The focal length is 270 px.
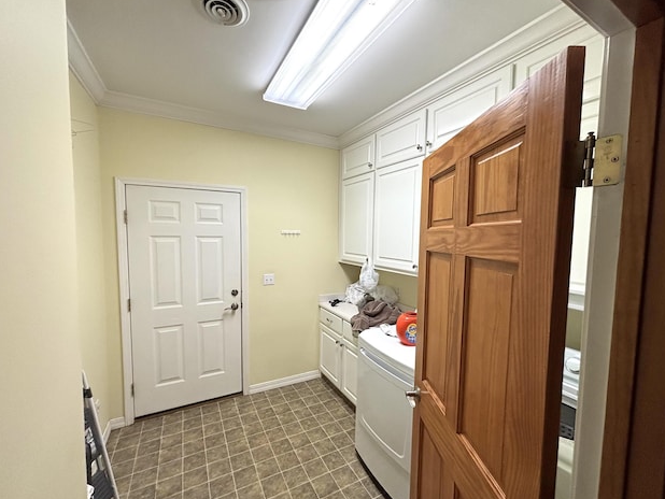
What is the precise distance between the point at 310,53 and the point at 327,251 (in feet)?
6.14

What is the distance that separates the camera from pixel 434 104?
185 cm

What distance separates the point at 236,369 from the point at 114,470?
102 cm

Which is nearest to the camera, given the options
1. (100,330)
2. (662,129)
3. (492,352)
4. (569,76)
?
(662,129)

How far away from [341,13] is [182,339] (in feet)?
8.54

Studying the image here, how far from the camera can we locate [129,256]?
224 cm

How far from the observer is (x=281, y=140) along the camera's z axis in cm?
273

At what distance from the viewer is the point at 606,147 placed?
1.62ft

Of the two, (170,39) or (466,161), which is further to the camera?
(170,39)

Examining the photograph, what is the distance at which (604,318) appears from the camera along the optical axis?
1.62 feet

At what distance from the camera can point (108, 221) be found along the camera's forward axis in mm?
2150

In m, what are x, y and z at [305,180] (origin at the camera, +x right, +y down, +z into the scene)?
(-0.28, -0.72, 2.87)

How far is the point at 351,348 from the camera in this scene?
93.3 inches

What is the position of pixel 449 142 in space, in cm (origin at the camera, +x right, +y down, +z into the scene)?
(43, -39, 101)

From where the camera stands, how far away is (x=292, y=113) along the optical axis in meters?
2.38

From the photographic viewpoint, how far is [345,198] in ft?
9.50

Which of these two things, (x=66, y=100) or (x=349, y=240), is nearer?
(x=66, y=100)

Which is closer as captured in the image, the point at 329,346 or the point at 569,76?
the point at 569,76

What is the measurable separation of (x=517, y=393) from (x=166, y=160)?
2.69 meters

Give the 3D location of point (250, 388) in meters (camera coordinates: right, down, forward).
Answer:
(-0.81, 1.38, 2.71)

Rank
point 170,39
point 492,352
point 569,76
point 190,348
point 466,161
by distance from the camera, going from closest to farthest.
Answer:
1. point 569,76
2. point 492,352
3. point 466,161
4. point 170,39
5. point 190,348

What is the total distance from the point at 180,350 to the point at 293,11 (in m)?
2.59

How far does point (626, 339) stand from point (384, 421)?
4.67ft
